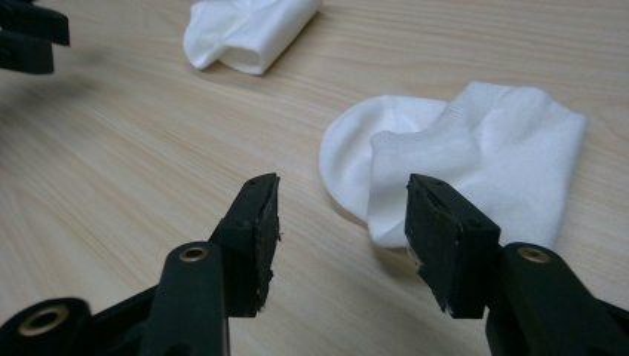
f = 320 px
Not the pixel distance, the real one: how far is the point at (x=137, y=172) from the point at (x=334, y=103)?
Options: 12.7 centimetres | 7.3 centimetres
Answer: 12.7 centimetres
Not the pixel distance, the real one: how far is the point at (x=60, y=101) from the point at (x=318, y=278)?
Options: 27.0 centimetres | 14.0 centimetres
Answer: 27.0 centimetres
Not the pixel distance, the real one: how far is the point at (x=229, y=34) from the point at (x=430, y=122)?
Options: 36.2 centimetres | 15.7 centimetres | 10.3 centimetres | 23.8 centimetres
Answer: 15.7 centimetres
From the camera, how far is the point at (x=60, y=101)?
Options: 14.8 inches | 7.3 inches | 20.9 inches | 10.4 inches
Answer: 10.4 inches
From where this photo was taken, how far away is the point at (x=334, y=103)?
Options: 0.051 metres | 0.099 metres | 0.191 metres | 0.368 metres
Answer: 0.191 metres
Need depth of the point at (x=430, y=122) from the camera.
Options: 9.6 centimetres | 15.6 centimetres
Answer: 15.6 centimetres
